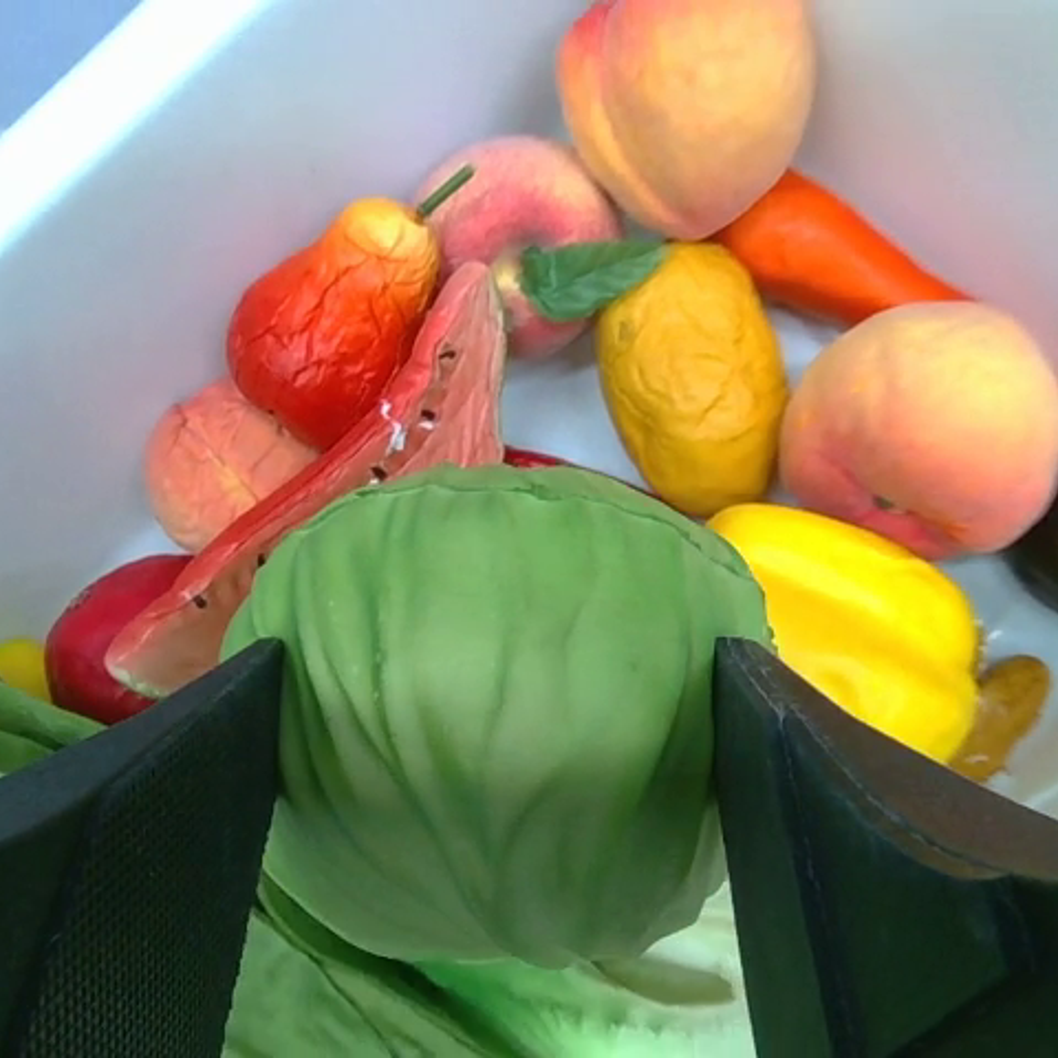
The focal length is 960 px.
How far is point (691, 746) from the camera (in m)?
0.14
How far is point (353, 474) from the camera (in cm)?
26.9
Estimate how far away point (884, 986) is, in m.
0.07
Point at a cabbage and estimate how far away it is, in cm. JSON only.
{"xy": [494, 605], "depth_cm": 13.0}
